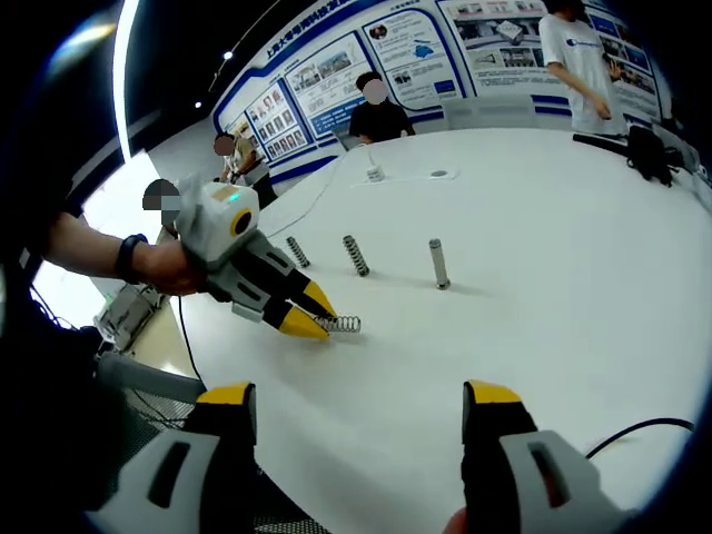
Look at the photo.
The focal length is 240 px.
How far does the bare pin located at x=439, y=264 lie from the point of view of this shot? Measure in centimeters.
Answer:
22.1 cm
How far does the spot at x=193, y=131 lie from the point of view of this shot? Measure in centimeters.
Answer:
320.0 cm
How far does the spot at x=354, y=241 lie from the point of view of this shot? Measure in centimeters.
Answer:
28.0 cm
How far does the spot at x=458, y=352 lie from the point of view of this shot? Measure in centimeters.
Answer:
18.1 cm
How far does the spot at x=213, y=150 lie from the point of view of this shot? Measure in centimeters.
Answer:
365.1 cm
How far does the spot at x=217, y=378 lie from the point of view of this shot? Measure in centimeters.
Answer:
25.9 cm
